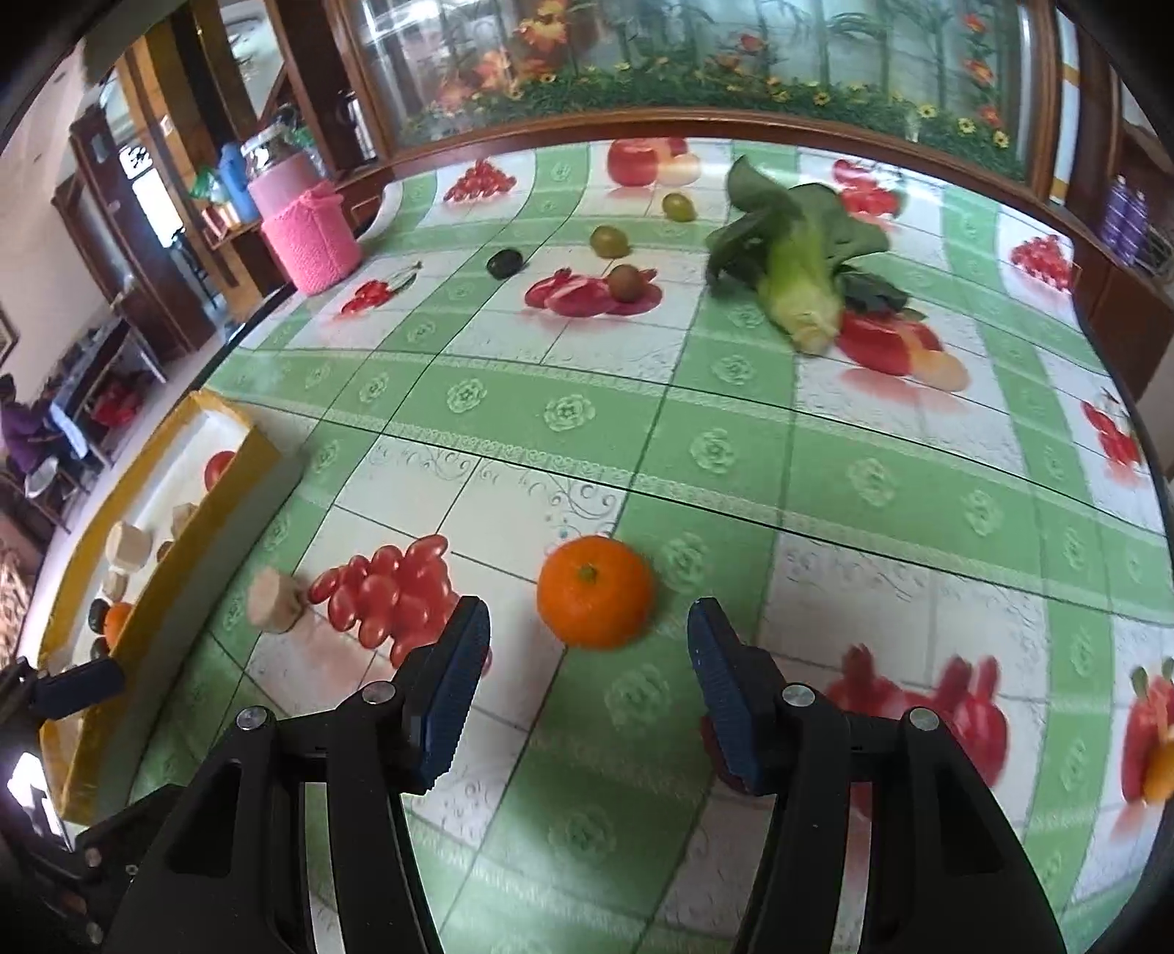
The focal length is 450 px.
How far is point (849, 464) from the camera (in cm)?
16.2
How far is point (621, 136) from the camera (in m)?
0.807
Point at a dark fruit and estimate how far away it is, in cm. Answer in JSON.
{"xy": [503, 263], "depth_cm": 28.2}
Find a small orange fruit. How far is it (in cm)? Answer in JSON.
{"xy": [596, 591], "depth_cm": 12.2}
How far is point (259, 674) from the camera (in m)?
0.150
